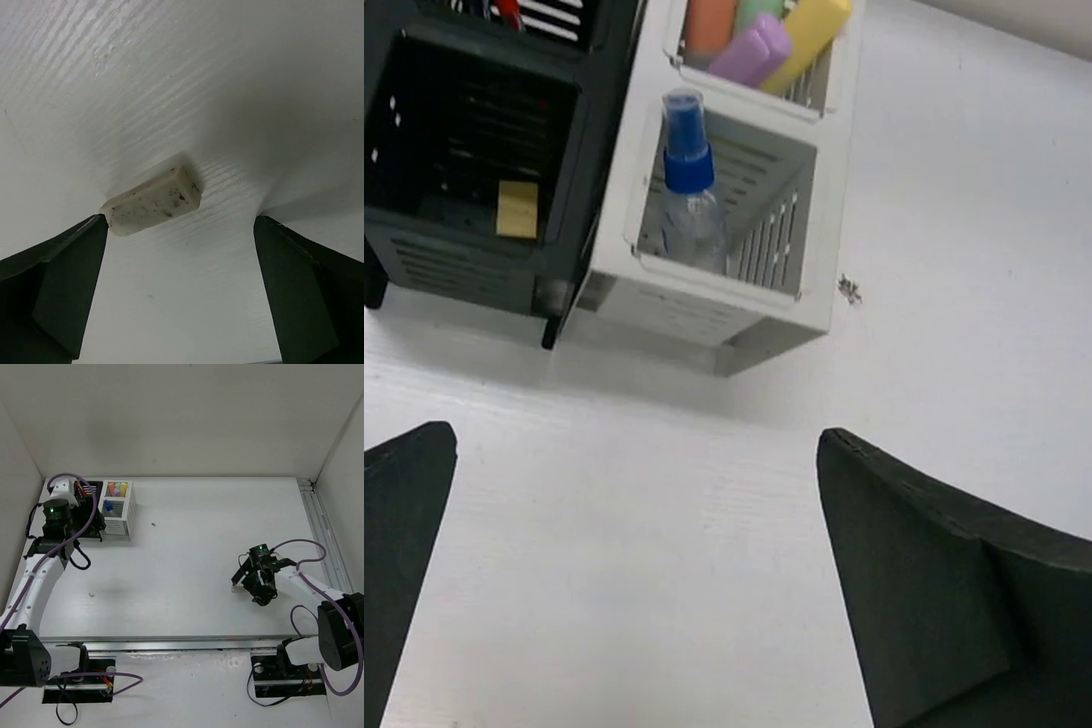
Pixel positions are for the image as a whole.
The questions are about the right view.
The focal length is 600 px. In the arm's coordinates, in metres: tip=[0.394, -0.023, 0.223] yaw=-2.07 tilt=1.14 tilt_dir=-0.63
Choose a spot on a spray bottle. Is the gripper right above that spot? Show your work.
Spray bottle: pixel (687, 173)
Where the gripper would land: (551, 481)
Offset right in the picture ≈ 0.042 m
Offset up in the picture ≈ 0.129 m
Picture right, in the arm's axes = (cos(yaw), sin(yaw)) = (cos(-2.07), sin(-2.07)) = (-0.479, -0.878)
Picture up, in the arm's axes = (-sin(yaw), cos(yaw)) = (0.878, -0.479)
Move = offset right × picture right + offset up × picture up = 0.042 × (-0.479, -0.878) + 0.129 × (0.878, -0.479) = (0.093, -0.099) m
Target = tip + move = (0.394, -0.023) + (0.093, -0.099) = (0.487, -0.122) m
Distance to move = √(0.093² + (-0.099)²) = 0.136 m
Lined up (within 0.02 m)? 0.136 ≥ 0.02, so no
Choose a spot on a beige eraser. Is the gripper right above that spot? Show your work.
Beige eraser: pixel (518, 209)
Where the gripper would land: (551, 481)
Offset right in the picture ≈ -0.029 m
Offset up in the picture ≈ 0.145 m
Picture right, in the arm's axes = (cos(yaw), sin(yaw)) = (cos(-2.07), sin(-2.07)) = (-0.479, -0.878)
Picture up, in the arm's axes = (-sin(yaw), cos(yaw)) = (0.878, -0.479)
Move = offset right × picture right + offset up × picture up = -0.029 × (-0.479, -0.878) + 0.145 × (0.878, -0.479) = (0.141, -0.044) m
Target = tip + move = (0.394, -0.023) + (0.141, -0.044) = (0.535, -0.067) m
Distance to move = √(0.141² + (-0.044)²) = 0.148 m
Lined up (within 0.02 m)? 0.148 ≥ 0.02, so no
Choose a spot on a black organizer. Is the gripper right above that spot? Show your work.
Black organizer: pixel (461, 160)
Where the gripper would land: (551, 481)
Offset right in the picture ≈ -0.060 m
Offset up in the picture ≈ 0.165 m
Picture right, in the arm's axes = (cos(yaw), sin(yaw)) = (cos(-2.07), sin(-2.07)) = (-0.479, -0.878)
Picture up, in the arm's axes = (-sin(yaw), cos(yaw)) = (0.878, -0.479)
Move = offset right × picture right + offset up × picture up = -0.060 × (-0.479, -0.878) + 0.165 × (0.878, -0.479) = (0.174, -0.026) m
Target = tip + move = (0.394, -0.023) + (0.174, -0.026) = (0.568, -0.049) m
Distance to move = √(0.174² + (-0.026)²) = 0.176 m
Lined up (within 0.02 m)? 0.176 ≥ 0.02, so no
